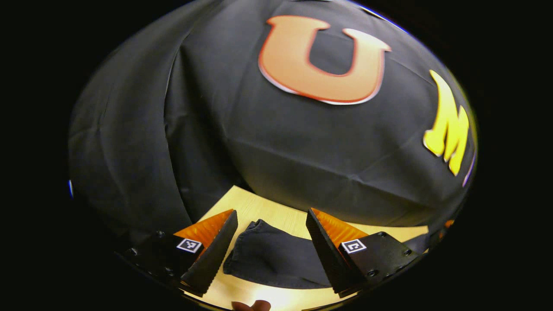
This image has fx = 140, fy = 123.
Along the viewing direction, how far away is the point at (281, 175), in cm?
32.4 centimetres.
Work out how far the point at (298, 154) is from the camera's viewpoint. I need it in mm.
283 millimetres.
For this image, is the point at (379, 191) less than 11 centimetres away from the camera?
Nope.
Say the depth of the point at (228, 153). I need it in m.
0.375 metres.
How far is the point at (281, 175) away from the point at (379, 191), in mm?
238 millimetres.
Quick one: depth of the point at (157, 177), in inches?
14.2 inches.
